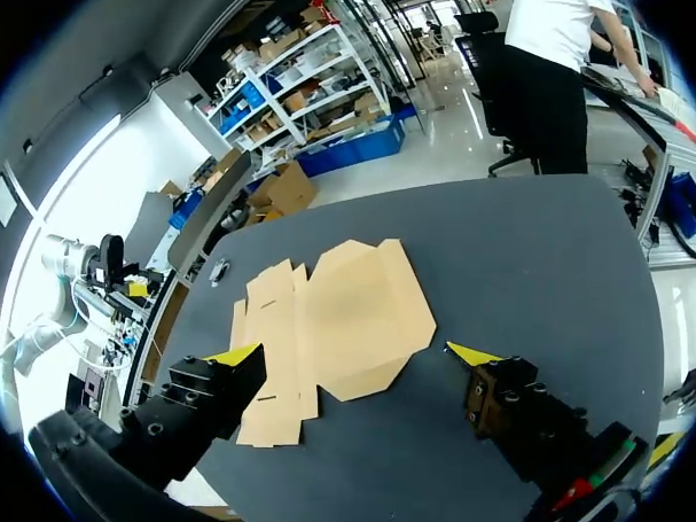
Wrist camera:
more distant: pixel (154,263) or pixel (179,109)	pixel (179,109)
measured depth of pixel (425,62)	3.75 meters
range to pixel (317,84)	2.15 meters
camera range to pixel (398,78)	1.78 meters
distance from camera to pixel (274,262)	0.55 meters
